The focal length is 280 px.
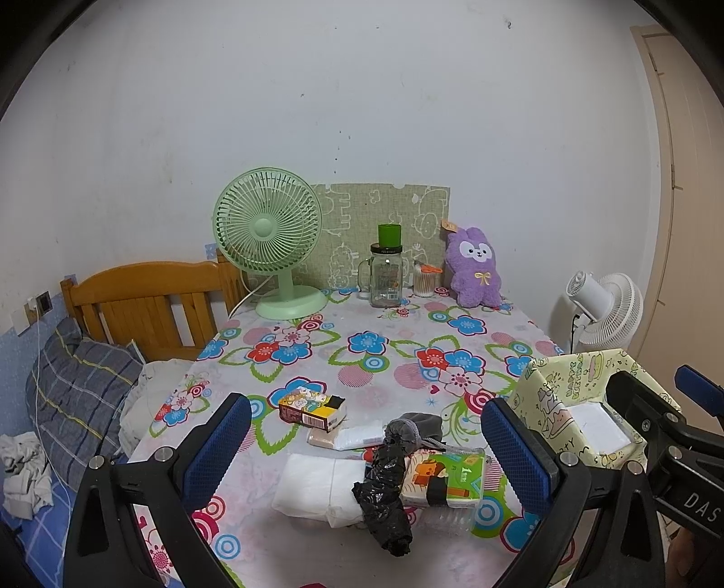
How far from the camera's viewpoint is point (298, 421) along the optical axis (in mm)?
322

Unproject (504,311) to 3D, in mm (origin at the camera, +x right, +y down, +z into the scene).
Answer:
(343, -10, 624)

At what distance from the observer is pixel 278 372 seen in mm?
431

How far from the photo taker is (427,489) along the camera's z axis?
0.674 ft

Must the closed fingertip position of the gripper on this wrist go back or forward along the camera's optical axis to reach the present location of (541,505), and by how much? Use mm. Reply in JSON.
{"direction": "back", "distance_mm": 78}

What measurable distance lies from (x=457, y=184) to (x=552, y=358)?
1.853ft

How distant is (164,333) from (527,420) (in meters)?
1.009

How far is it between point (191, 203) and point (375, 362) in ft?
2.221

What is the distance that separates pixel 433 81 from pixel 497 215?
43.0cm

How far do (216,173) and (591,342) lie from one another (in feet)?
3.967

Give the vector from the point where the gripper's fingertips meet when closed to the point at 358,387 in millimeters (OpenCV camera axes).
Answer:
(-9, 70, 268)

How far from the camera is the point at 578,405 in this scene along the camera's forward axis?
0.305 meters

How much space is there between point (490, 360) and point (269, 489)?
395mm

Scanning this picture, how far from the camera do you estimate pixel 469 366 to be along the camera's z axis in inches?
17.24

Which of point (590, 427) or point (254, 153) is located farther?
point (254, 153)

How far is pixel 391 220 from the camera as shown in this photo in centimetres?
70.6

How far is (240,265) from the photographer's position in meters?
0.526

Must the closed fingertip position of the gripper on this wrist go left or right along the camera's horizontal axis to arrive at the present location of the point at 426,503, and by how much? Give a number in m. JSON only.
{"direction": "right", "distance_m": 0.055}

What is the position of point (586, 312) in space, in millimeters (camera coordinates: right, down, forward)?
(692, -10, 668)

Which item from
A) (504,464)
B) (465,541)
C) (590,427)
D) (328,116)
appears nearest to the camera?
(504,464)

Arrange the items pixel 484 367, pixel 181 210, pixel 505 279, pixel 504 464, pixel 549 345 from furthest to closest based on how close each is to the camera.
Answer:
pixel 505 279
pixel 181 210
pixel 549 345
pixel 484 367
pixel 504 464

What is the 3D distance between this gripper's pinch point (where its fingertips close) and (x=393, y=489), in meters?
0.139

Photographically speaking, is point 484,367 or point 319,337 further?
point 319,337

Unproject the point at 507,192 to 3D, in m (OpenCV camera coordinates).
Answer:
(0.409, -0.358, 0.671)

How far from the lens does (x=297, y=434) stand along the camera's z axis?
0.315m

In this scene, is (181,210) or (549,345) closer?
(549,345)

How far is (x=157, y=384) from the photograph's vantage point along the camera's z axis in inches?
19.86
